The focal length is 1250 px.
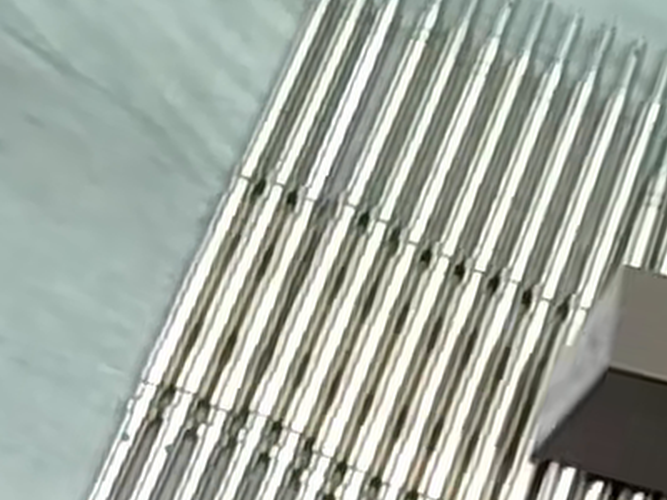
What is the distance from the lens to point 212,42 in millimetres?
377

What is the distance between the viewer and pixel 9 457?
0.326 m

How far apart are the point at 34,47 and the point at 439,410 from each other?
160 mm

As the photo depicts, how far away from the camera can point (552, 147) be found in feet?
1.222

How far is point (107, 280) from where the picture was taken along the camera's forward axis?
0.349 metres

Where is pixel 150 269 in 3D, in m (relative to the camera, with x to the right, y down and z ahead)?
(-0.052, 0.005, 0.351)

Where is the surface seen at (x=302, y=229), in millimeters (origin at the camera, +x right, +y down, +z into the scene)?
(-9, -6, 354)

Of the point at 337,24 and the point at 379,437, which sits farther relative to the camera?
the point at 337,24

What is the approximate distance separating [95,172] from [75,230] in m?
0.019

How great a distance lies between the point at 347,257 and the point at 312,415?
4.7 cm

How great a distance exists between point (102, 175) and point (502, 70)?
0.122m

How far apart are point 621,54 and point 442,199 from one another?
0.074 metres

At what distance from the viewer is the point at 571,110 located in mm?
377

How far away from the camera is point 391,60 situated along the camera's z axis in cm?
37.6

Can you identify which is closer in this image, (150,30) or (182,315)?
(182,315)

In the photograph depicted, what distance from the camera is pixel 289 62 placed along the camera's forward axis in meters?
0.374

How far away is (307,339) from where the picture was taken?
343 millimetres

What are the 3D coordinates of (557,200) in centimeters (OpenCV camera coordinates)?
(6.3, -1.4, 36.5)

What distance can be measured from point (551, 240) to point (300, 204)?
71mm

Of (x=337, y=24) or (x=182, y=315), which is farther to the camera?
(x=337, y=24)

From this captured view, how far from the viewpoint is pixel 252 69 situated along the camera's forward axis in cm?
37.5
